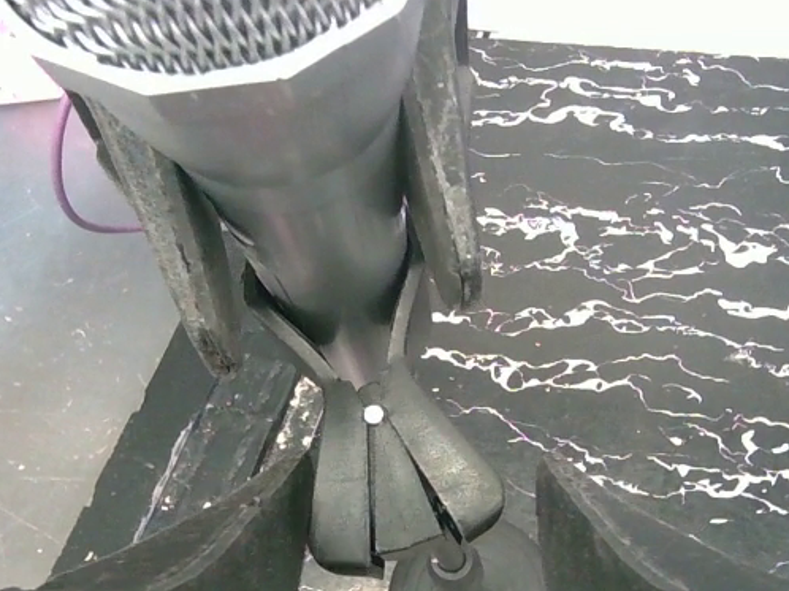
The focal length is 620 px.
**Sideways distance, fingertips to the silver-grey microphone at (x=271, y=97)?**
Left 16 millimeters

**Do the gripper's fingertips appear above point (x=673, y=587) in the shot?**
Yes

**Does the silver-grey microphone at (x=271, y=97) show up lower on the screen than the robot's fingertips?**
No

